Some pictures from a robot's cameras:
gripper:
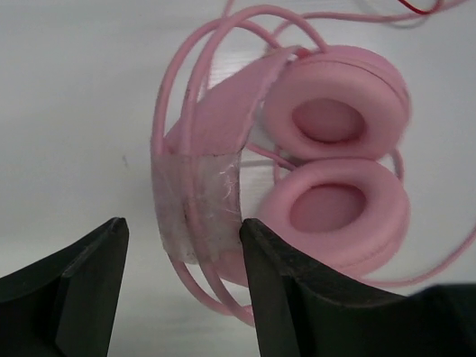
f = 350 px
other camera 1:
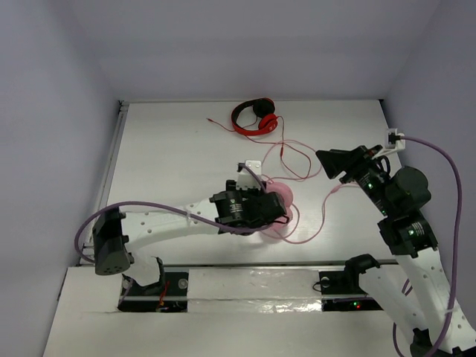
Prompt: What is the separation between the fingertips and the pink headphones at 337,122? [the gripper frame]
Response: around 168 mm

